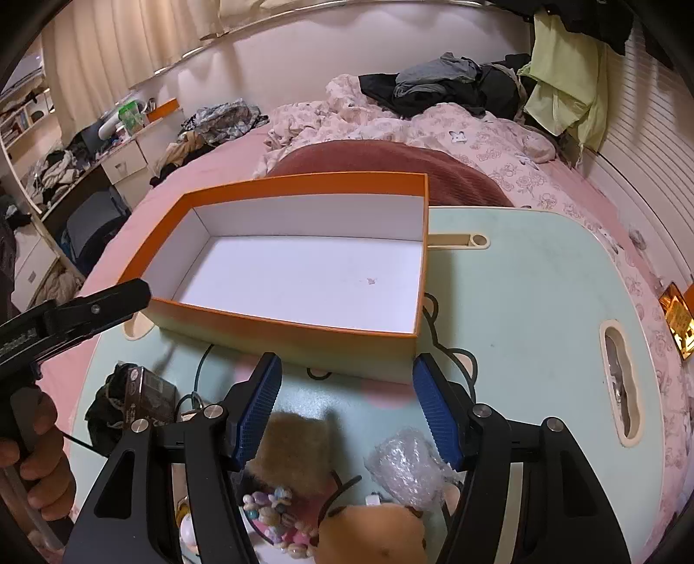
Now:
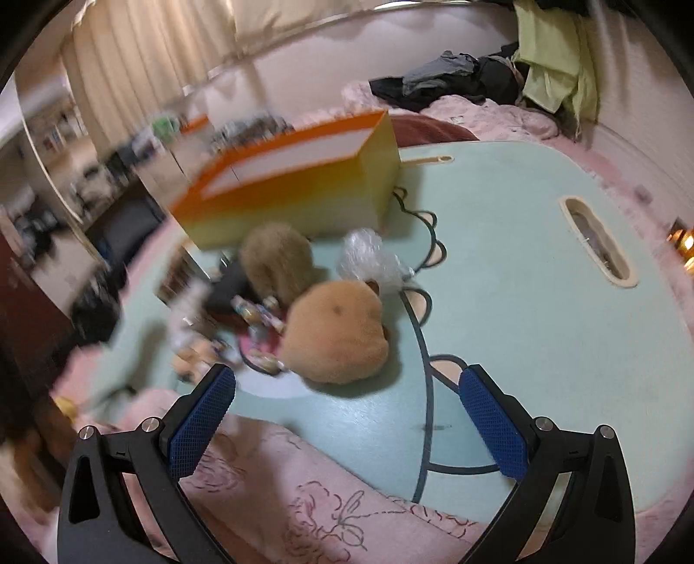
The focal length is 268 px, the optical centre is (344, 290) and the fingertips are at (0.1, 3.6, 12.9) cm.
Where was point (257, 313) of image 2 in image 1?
[273, 513]
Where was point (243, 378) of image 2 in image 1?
[263, 552]
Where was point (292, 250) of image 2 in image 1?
[313, 452]
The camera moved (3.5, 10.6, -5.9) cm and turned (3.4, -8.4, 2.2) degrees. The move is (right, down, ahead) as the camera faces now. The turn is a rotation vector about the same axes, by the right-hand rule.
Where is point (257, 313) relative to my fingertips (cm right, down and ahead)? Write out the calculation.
In image 1: (273, 513)
Lens distortion: too large to triangulate
Estimated depth ≈ 15.4 cm
Right of the camera ≈ -5.2 cm
Down from the camera ≈ 1.4 cm
From the fingertips = (right, down, depth) - fingertips = (-5.2, 1.4, 15.4) - (0.1, 3.6, 12.9) = (-5.3, -2.2, 2.5) cm
Between the fingers? no
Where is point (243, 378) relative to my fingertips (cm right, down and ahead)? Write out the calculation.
In image 1: (263, 552)
Lens distortion: too large to triangulate
Estimated depth ≈ 15.2 cm
Right of the camera ≈ -6.3 cm
Down from the camera ≈ 5.4 cm
From the fingertips = (right, down, depth) - fingertips = (-6.3, 5.4, 15.2) - (0.1, 3.6, 12.9) = (-6.4, 1.8, 2.3) cm
Between the fingers? no
